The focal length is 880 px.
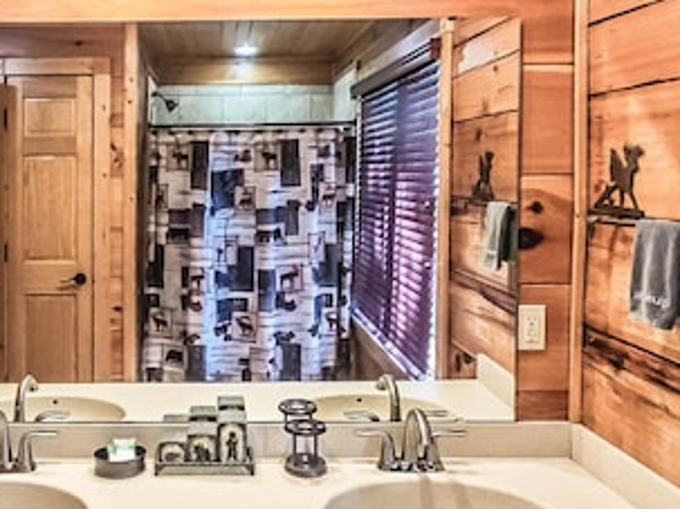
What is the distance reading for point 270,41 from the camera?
1882 millimetres

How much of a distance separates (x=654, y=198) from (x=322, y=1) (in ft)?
2.48

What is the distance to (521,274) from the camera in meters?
1.96

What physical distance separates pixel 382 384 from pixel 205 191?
1.87 feet

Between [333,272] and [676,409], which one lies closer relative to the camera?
[676,409]

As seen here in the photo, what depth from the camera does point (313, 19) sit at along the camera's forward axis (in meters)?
1.89

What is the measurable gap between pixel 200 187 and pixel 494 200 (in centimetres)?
63

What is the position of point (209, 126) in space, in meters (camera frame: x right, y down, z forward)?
(-0.28, -0.27, 1.88)

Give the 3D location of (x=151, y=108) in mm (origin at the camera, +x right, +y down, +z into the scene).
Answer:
(-404, -312, 1867)

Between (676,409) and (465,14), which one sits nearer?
(676,409)

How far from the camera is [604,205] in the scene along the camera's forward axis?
1870 mm

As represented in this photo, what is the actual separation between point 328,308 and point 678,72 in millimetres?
799

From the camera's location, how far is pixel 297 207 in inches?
76.6

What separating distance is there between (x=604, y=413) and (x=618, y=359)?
13 cm

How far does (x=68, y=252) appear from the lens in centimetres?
185

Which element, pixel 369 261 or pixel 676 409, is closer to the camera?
pixel 676 409

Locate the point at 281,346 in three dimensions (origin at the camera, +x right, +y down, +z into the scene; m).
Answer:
(-0.13, 0.20, 1.95)

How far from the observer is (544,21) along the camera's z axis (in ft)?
6.43

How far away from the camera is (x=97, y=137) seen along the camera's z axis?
1.85 m

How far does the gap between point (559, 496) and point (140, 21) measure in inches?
49.8

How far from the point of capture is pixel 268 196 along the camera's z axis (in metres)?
1.93
